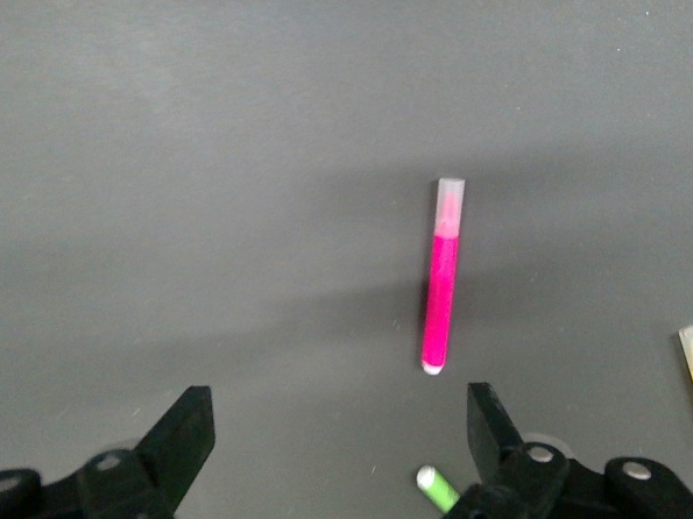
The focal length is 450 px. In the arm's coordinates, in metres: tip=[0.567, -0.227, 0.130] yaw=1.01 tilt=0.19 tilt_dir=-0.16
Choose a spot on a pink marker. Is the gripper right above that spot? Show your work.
Pink marker: pixel (451, 187)
Going straight down, the gripper lands at: (339, 286)
Error right in the image ≈ 0.072 m
Error up in the image ≈ 0.064 m
Image right, in the arm's axes = (cos(yaw), sin(yaw)) = (cos(1.01), sin(1.01)) = (0.532, 0.847)
Image up, in the arm's axes = (-sin(yaw), cos(yaw)) = (-0.847, 0.532)
Move = error right × image right + error up × image up = 0.072 × (0.532, 0.847) + 0.064 × (-0.847, 0.532) = (-0.016, 0.095) m
Target = tip + move = (0.567, -0.227) + (-0.016, 0.095) = (0.551, -0.132) m
Length of the move = √((-0.016)² + 0.095²) = 0.096 m
Lined up (within 0.02 m)? 0.096 ≥ 0.02, so no
